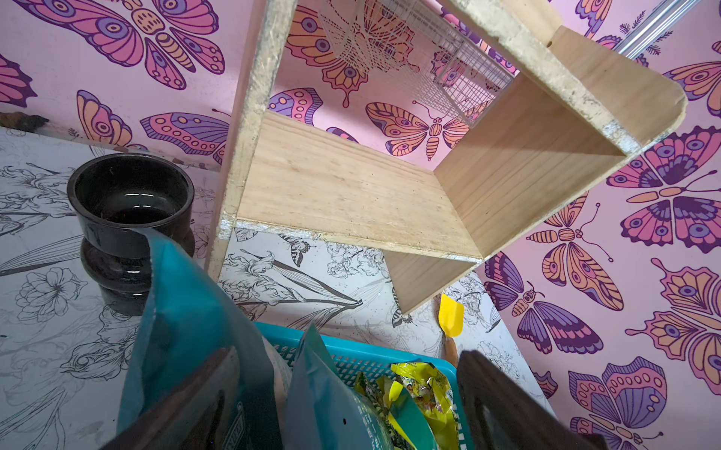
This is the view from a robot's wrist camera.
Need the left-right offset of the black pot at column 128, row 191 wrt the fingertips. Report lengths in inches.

9.2 inches to the left.

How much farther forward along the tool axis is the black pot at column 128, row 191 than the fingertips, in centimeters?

~19.2 centimeters.

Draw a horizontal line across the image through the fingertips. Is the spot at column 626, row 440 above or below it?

Below.

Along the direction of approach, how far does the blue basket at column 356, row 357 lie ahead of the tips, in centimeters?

~15.2 centimeters.

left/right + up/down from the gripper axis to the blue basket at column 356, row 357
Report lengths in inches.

0.4 inches to the right, then 8.0 inches down.

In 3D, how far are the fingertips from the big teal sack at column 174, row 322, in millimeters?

~81 millimeters.

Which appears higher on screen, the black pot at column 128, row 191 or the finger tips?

The black pot at column 128, row 191.

